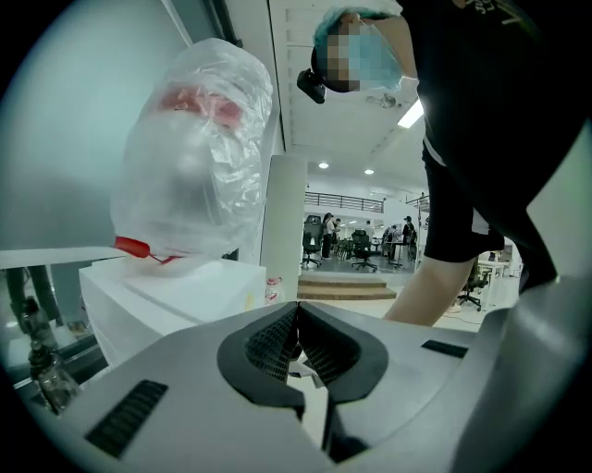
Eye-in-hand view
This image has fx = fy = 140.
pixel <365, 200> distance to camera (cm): 411.5
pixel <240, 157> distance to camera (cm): 19.2
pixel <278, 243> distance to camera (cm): 159.8
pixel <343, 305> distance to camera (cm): 208.7
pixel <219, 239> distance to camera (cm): 20.4
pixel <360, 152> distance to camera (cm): 293.4
